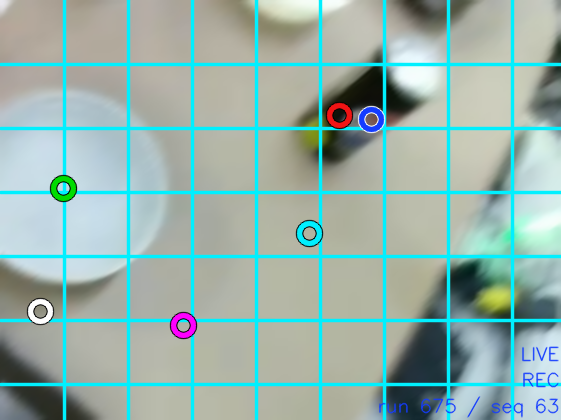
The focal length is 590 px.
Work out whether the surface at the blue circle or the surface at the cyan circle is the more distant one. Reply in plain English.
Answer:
The surface at the cyan circle is farther.
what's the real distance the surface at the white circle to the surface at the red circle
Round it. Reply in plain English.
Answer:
~21 centimetres
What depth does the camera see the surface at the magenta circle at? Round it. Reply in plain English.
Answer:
It's about 33 centimetres away.
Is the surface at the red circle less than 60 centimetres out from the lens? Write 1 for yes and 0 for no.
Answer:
1
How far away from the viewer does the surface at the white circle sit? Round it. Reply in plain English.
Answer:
It's about 30 centimetres away.
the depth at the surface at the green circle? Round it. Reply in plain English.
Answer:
Depth: 31 centimetres.
